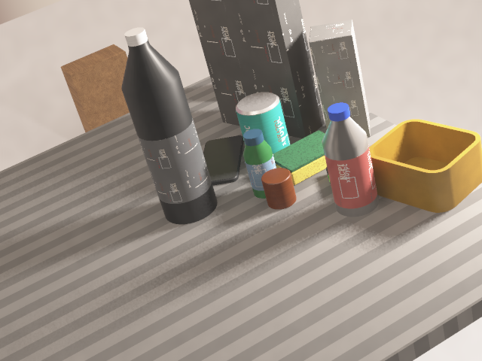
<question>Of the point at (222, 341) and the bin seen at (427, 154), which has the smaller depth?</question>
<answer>the point at (222, 341)</answer>
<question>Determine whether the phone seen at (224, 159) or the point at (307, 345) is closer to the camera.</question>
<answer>the point at (307, 345)</answer>
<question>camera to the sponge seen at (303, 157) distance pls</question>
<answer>roughly 1.36 m</answer>
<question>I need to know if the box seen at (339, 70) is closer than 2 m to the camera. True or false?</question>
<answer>true</answer>
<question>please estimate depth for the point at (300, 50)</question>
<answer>roughly 1.41 m</answer>
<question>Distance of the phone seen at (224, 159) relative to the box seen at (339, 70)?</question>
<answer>roughly 0.25 m</answer>
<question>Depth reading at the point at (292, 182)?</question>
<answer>roughly 1.30 m</answer>
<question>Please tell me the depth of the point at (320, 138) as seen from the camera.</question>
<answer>roughly 1.40 m</answer>
